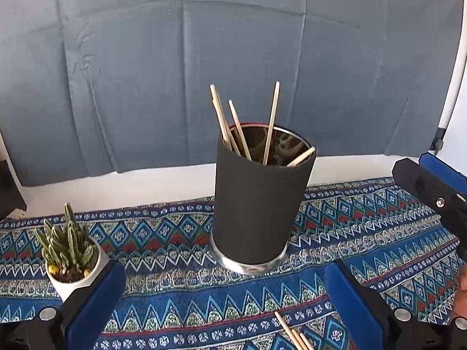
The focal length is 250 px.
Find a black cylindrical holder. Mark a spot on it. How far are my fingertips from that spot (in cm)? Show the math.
Where the fingertips would meet: at (223, 257), depth ≈ 13.1 cm
Black cylindrical holder: at (257, 200), depth ≈ 24.7 cm
Forward = object depth − fingertip depth = 24.7 − 13.1 = 11.6 cm
Right of the fingertips ≈ 3.3 cm
Down from the fingertips ≈ -2.7 cm
Distance = √(forward² + right² + down²) = √(11.6² + 3.3² + (-2.7)²) = 12.4 cm
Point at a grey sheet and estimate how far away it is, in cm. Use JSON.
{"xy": [109, 32], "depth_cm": 29.4}
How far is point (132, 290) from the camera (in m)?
0.280
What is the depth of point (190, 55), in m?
0.351
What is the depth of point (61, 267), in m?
0.214
